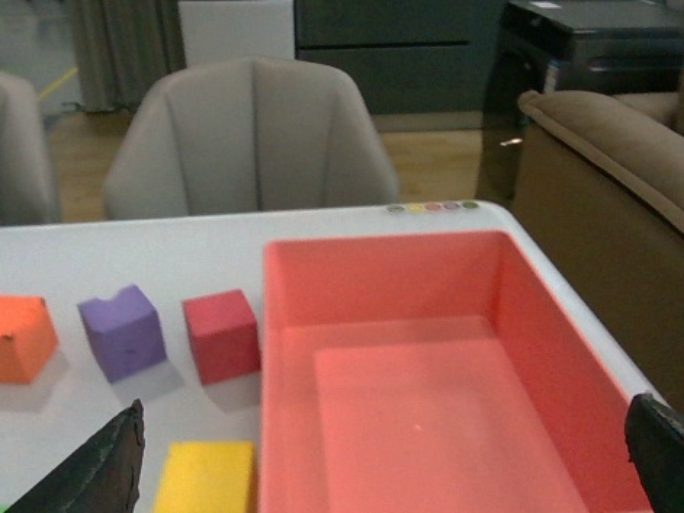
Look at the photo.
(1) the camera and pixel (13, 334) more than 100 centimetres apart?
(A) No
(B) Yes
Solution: (A) No
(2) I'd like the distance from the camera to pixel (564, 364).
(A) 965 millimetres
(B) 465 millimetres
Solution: (B) 465 millimetres
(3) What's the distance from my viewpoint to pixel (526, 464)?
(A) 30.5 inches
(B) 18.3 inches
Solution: (B) 18.3 inches
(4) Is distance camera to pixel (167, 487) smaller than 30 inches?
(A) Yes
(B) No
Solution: (A) Yes
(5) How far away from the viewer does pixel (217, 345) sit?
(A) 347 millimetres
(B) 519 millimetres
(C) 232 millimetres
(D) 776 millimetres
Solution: (B) 519 millimetres
